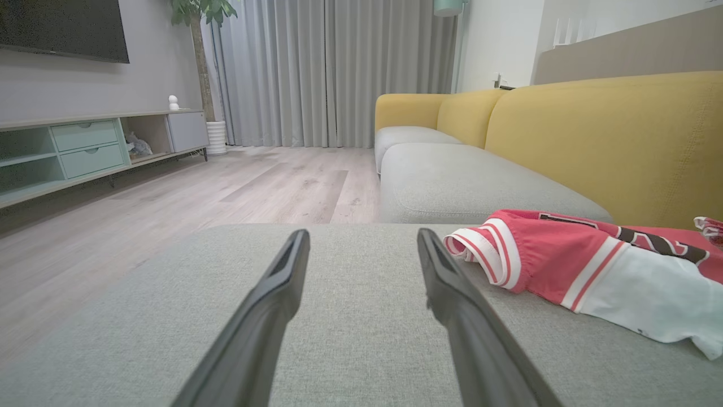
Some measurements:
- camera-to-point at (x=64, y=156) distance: 1.4 metres
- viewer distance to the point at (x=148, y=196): 1.7 metres
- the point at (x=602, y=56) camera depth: 1.1 metres
